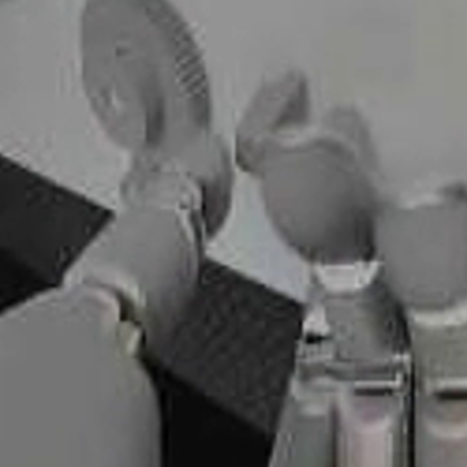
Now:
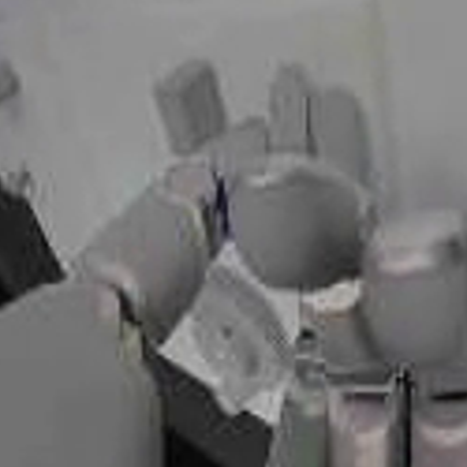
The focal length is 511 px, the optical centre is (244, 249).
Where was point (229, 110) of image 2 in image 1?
out of view
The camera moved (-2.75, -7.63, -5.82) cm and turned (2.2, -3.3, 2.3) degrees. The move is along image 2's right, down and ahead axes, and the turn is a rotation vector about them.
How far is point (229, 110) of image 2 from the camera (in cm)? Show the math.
Same point in image 1: out of view, so can't triangulate
Depth ≈ 16.2 cm
